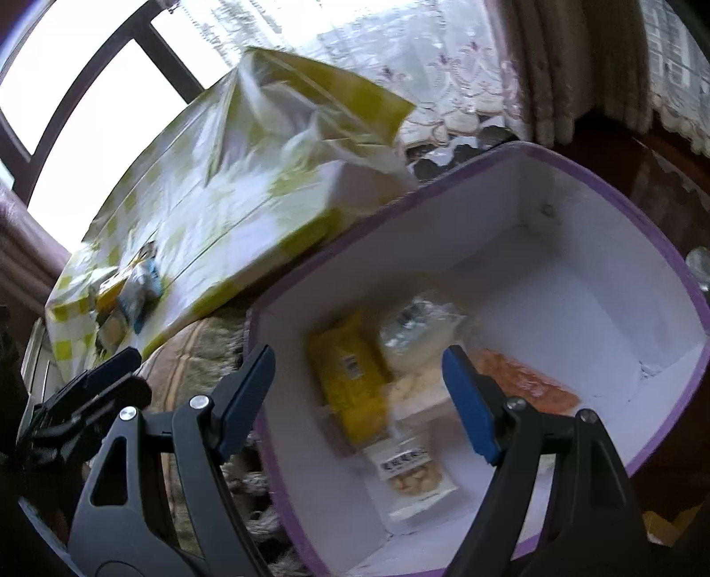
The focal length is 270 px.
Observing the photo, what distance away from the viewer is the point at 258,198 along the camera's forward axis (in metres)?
0.278

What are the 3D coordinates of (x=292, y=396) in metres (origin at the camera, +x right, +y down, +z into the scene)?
(-0.059, 0.105, 0.219)

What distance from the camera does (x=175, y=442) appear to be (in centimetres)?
5.2

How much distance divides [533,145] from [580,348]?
7.60 inches

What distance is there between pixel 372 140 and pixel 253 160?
159mm

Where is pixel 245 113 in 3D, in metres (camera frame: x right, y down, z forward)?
(-0.161, -0.232, 0.313)

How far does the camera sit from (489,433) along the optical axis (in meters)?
0.066

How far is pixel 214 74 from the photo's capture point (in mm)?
570

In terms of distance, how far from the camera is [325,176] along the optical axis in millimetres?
229

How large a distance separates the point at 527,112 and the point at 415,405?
1020mm

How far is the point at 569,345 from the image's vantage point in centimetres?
19.6

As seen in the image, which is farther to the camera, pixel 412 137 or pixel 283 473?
pixel 412 137

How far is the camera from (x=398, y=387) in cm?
21.2

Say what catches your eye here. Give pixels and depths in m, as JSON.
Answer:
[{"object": "small biscuit packet", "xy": [411, 466], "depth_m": 0.190}, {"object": "orange packet", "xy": [524, 382], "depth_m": 0.164}, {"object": "yellow packet", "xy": [351, 382], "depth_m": 0.230}]

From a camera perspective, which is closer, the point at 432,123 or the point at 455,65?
the point at 455,65

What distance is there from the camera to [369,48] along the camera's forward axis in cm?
63.6

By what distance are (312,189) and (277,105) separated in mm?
140
